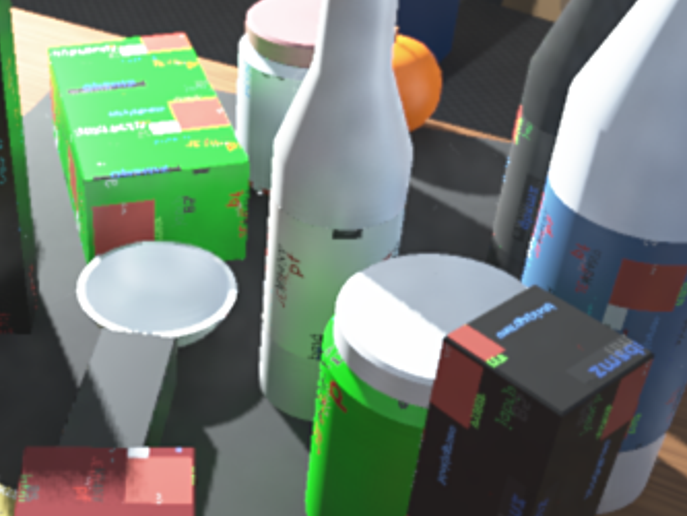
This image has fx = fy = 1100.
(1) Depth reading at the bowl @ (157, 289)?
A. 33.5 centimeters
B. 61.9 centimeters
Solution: B
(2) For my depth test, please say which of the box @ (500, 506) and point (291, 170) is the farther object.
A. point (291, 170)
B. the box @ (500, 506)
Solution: A
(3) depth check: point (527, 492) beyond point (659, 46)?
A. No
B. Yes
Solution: A
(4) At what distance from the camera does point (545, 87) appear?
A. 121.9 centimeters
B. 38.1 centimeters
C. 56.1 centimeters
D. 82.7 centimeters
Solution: C
